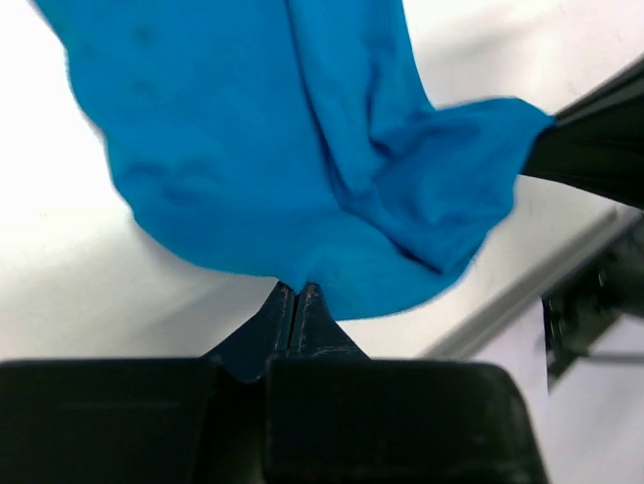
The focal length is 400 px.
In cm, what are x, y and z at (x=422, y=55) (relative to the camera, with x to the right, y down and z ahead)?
(6.9, -12.7, 27.6)

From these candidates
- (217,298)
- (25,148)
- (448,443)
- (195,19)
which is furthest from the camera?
(217,298)

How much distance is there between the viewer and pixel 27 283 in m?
0.181

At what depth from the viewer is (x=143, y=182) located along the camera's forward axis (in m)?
0.194

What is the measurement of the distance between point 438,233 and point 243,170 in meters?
0.109

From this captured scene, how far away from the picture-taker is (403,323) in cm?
30.5

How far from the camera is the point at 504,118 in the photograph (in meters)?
0.203

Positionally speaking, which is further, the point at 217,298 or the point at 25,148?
the point at 217,298

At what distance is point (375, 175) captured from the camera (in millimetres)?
243

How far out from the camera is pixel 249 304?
0.784 feet

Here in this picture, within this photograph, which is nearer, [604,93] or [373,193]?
[604,93]

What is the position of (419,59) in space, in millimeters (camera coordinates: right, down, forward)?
(67, -124, 275)

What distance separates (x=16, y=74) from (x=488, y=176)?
0.223m

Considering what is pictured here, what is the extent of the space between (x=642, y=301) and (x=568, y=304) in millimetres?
62

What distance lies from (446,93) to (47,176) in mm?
254

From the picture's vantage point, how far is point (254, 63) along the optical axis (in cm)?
21.3

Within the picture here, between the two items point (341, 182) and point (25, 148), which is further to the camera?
point (341, 182)

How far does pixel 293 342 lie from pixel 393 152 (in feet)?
0.586

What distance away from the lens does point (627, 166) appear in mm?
191

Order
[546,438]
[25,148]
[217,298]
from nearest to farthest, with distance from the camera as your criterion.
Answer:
1. [25,148]
2. [217,298]
3. [546,438]

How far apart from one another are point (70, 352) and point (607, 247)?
19.72 inches

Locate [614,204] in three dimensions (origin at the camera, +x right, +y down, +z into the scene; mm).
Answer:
(317, -41, 437)

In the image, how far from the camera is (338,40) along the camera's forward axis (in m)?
0.232
